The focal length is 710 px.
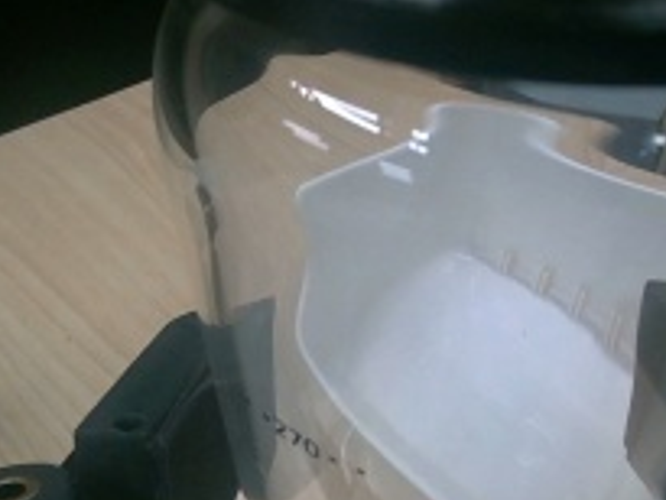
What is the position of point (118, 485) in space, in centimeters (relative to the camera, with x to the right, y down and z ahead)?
(-2.0, 2.3, 6.8)

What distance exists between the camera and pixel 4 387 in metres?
0.32

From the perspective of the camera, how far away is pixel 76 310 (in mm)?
353

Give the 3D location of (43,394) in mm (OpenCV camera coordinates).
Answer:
(-124, 63, 313)

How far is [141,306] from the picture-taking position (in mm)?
352

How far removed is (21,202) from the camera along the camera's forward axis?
0.43 metres

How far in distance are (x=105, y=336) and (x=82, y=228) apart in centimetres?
9.0

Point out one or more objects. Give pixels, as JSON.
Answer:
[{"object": "clear measuring bottle", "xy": [488, 400]}]

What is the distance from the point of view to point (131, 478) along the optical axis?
68mm

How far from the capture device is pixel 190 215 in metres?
0.41

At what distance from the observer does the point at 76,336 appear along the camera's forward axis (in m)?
0.34

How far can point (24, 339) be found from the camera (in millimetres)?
340
